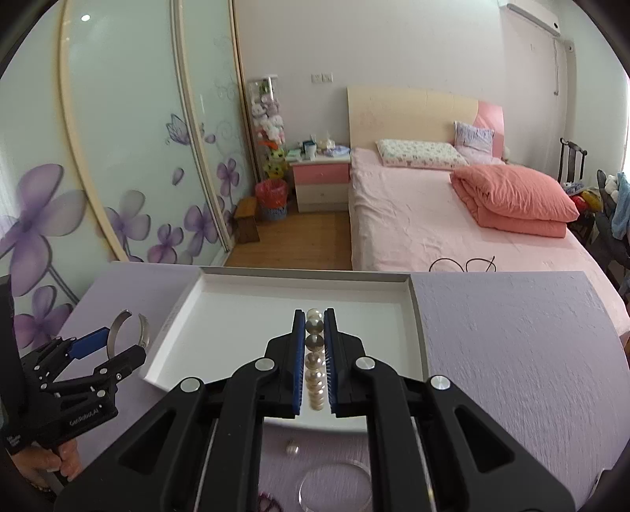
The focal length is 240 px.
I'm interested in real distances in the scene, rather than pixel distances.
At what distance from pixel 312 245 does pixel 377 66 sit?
1.579 meters

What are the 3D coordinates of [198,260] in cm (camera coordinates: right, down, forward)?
(-70.6, 3.5, 136.2)

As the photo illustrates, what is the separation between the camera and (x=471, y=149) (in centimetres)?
158.2

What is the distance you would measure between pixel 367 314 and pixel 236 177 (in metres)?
1.771

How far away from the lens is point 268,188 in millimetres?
1928

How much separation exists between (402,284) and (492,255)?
0.775m

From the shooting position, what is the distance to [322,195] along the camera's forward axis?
1927 millimetres

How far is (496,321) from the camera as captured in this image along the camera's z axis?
266 mm

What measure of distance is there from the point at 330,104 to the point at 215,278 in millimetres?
1924

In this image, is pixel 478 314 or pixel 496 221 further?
pixel 496 221

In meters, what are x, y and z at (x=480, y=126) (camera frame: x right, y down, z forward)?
(1.488, -1.154, 1.562)

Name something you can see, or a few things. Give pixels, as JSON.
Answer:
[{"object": "pearl strand", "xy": [315, 364]}]

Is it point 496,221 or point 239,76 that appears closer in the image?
point 496,221

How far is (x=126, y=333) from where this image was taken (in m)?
0.296

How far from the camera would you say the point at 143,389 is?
0.225 m

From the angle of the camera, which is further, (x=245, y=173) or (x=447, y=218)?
(x=245, y=173)

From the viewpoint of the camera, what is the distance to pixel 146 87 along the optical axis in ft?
2.375

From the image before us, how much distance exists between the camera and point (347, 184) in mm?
1840
